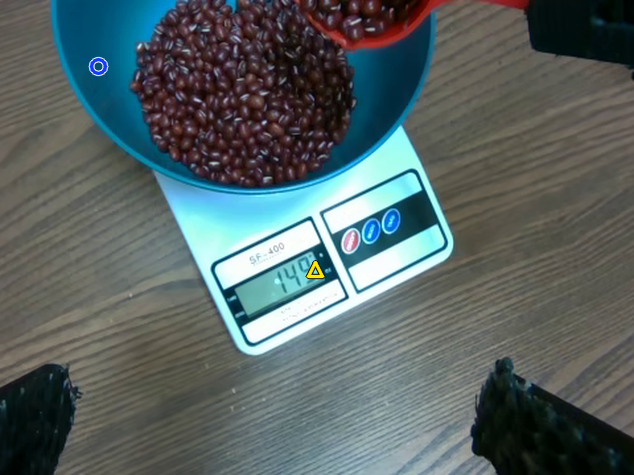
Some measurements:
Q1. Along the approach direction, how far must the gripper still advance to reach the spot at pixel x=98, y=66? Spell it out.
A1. Fifteen centimetres

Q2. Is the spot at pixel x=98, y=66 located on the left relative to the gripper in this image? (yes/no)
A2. Yes

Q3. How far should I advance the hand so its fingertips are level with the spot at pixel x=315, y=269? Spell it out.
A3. Sixteen centimetres

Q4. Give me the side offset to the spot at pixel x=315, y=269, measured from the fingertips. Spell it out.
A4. Right by two centimetres

